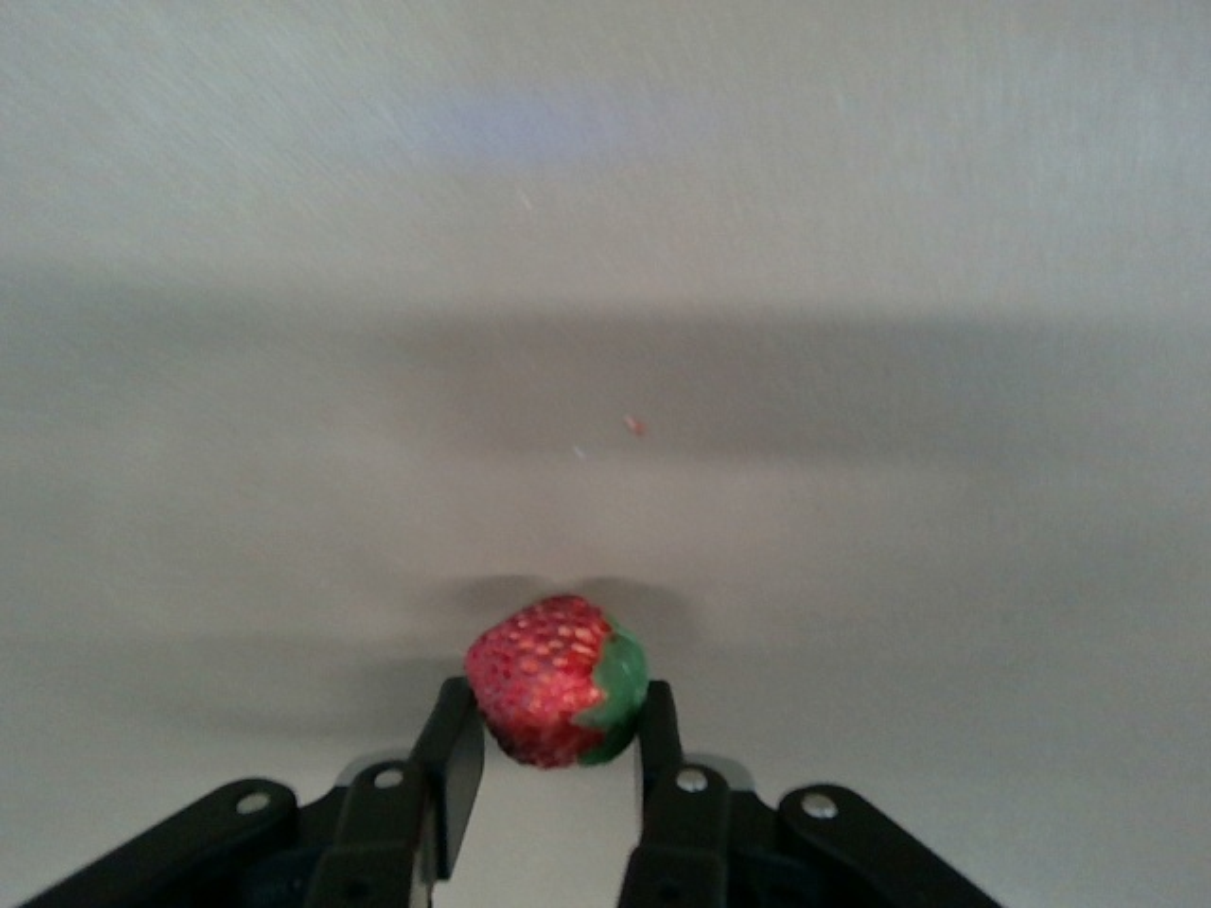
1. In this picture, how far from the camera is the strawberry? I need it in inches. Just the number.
5.4
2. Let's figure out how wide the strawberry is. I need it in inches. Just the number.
1.3
